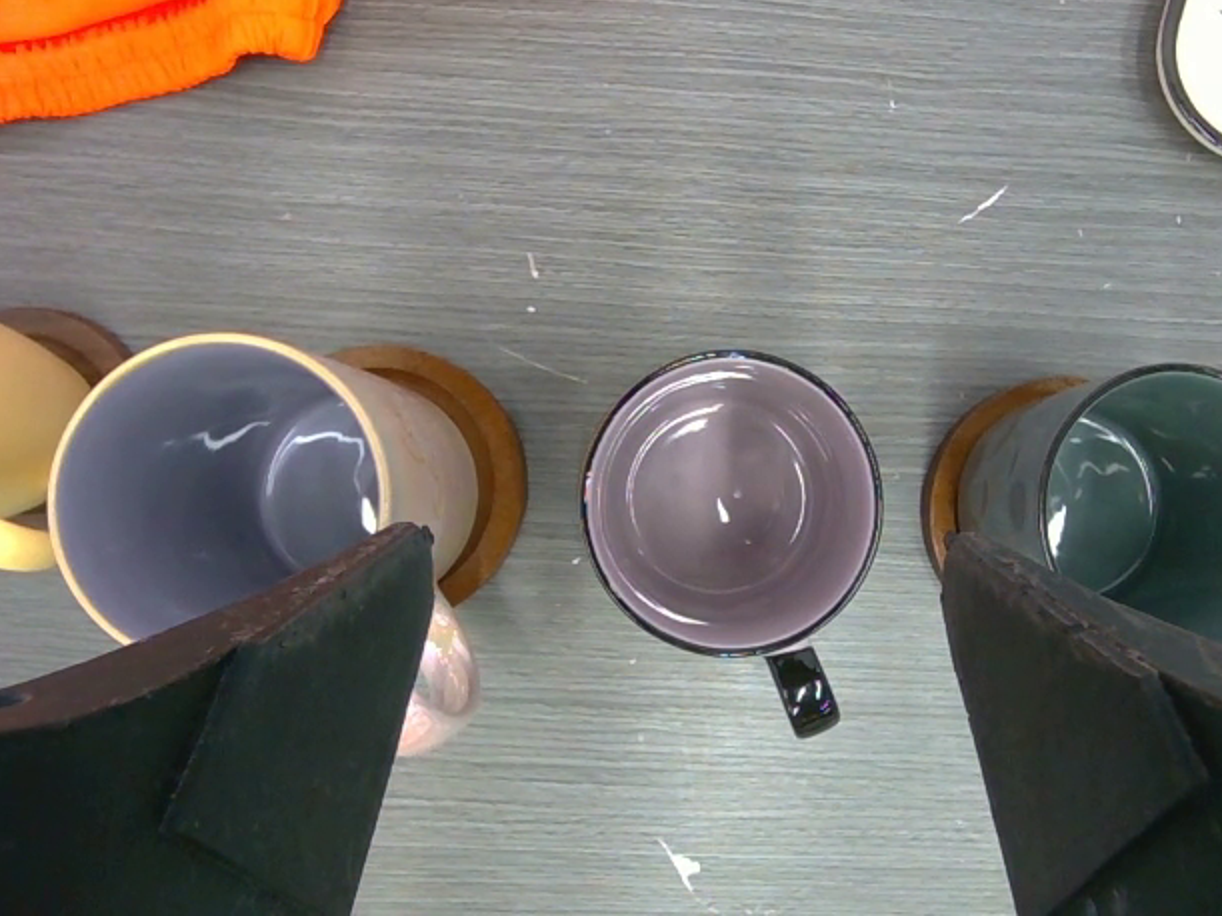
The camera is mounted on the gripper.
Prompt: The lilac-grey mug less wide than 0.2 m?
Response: yes

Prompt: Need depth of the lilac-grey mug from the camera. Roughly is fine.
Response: The camera depth at the lilac-grey mug is 0.34 m.

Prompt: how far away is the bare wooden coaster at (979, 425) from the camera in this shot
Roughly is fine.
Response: Along the camera's viewing axis, the bare wooden coaster at (979, 425) is 0.34 m out.

